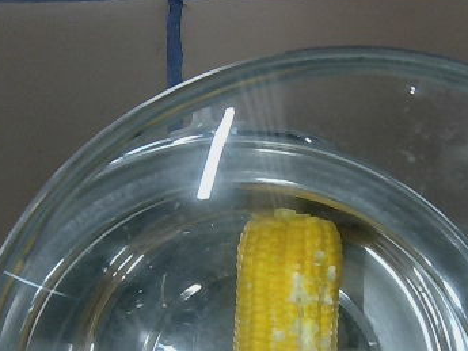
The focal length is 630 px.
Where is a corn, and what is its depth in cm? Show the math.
Pixel: (289, 252)
Edge pixels: (236, 311), (337, 315)
Apparent span = sqrt((337 - 236)^2 + (315 - 311)^2) = 101 px
Real span: about 4.8 cm
Depth = focal length * real span / apparent span = 630 * 4.8 / 101 = 29.9 cm
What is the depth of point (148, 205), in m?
0.23
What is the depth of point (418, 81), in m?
0.19
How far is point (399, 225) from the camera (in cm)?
26.0
